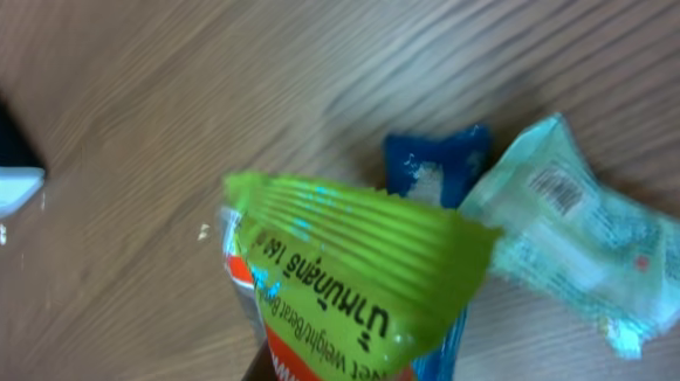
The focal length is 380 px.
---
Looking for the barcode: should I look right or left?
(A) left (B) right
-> B
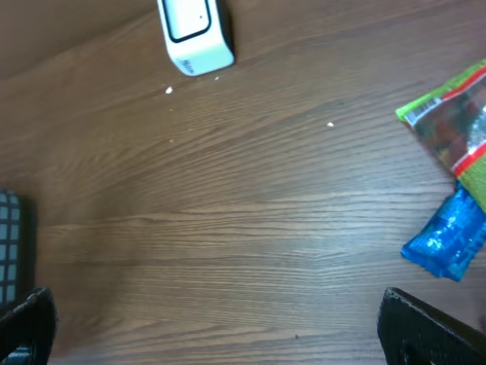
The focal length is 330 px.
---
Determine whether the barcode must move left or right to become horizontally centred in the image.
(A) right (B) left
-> B
